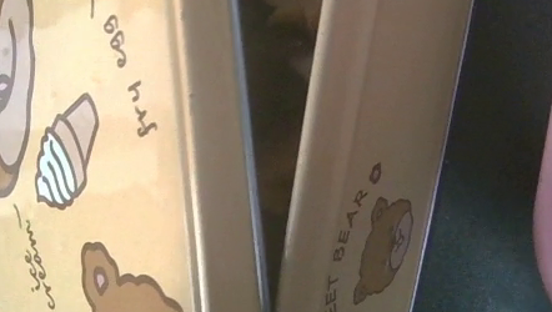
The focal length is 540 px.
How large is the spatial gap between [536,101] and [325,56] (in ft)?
0.191

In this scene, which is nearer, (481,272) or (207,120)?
(207,120)

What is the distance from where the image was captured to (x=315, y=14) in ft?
0.387

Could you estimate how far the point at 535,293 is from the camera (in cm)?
12.4

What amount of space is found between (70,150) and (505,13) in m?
0.100

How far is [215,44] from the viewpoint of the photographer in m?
0.082

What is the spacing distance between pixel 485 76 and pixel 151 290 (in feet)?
0.291

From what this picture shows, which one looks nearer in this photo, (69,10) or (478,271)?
(69,10)

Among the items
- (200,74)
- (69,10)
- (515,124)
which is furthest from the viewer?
(515,124)

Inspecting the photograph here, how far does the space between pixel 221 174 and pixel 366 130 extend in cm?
3.5

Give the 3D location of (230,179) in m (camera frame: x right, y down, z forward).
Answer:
(-0.007, 0.003, 0.084)

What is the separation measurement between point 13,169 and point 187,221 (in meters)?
0.066

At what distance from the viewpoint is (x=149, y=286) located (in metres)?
0.091

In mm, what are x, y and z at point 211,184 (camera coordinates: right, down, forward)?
(-9, 4, 82)

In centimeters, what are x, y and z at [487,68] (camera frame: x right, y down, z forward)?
(5.1, -2.1, 12.5)

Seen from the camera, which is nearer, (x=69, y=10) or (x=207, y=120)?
(x=207, y=120)

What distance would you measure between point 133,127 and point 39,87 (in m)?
0.036

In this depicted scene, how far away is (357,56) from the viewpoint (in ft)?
0.314

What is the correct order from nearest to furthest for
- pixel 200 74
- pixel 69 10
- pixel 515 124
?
pixel 200 74 < pixel 69 10 < pixel 515 124

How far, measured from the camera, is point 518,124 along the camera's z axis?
0.399 ft

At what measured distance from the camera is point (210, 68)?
8.2cm

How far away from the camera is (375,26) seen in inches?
3.84

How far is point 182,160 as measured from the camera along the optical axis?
0.267ft
